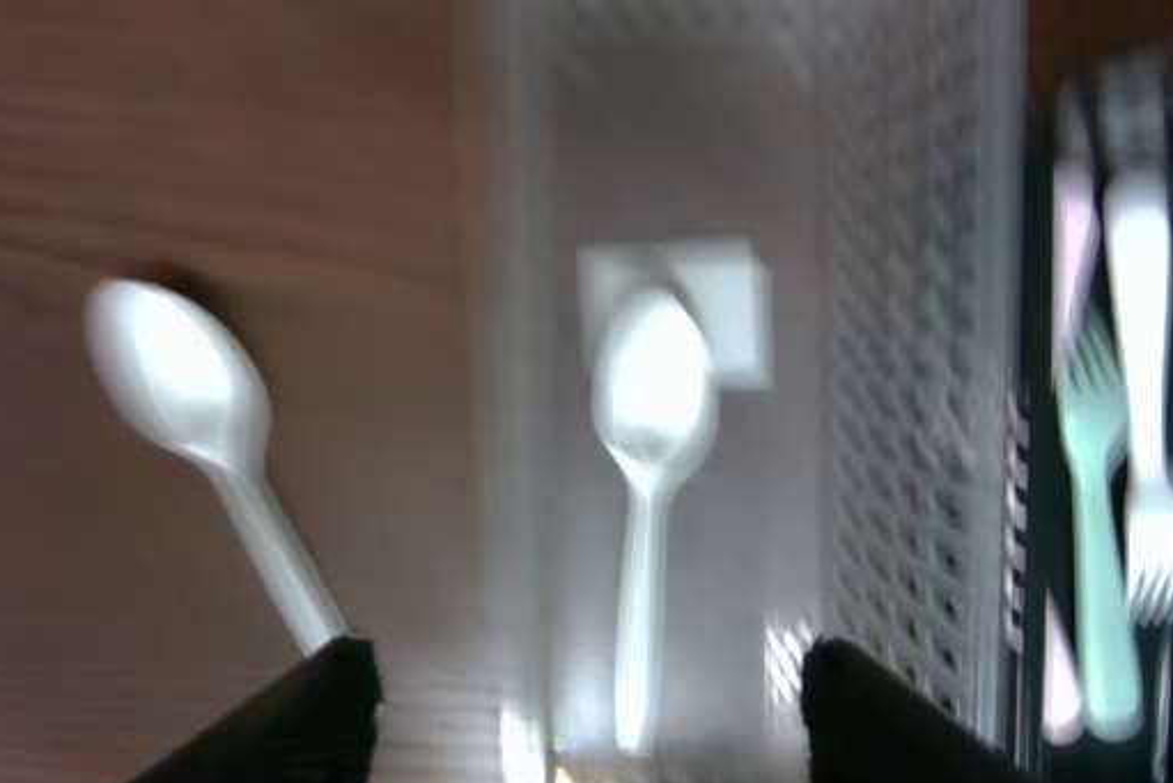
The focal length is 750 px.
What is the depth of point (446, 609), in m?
0.277
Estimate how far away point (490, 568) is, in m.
0.277
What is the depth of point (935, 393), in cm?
21.4
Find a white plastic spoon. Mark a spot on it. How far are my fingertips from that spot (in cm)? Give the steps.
Where the fingertips would meet: at (573, 678), depth ≈ 9.5 cm
White plastic spoon: at (655, 400), depth ≈ 27.1 cm
Ahead = object depth − fingertip depth = 27.1 − 9.5 = 17.6 cm
Right of the fingertips ≈ 2.8 cm
Down from the fingertips ≈ -3.9 cm
Straight-line distance = √(ahead² + right² + down²) = √(17.6² + 2.8² + (-3.9)²) = 18.2 cm
